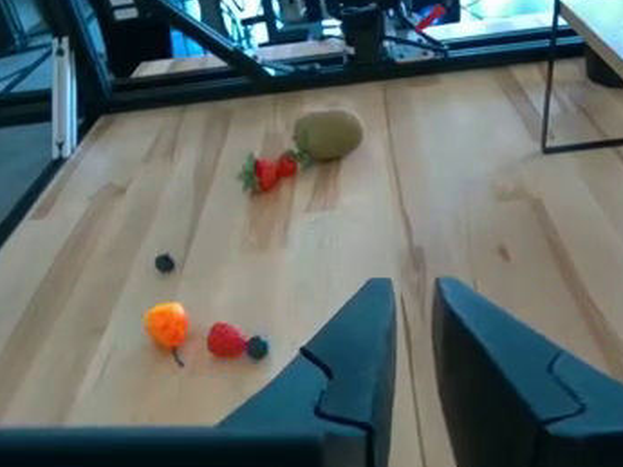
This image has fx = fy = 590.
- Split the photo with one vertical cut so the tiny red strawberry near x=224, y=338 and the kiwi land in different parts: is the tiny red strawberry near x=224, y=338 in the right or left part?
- left
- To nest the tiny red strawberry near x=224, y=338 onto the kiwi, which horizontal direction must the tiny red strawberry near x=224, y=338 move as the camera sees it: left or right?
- right
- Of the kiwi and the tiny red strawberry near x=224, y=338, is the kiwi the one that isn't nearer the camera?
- yes
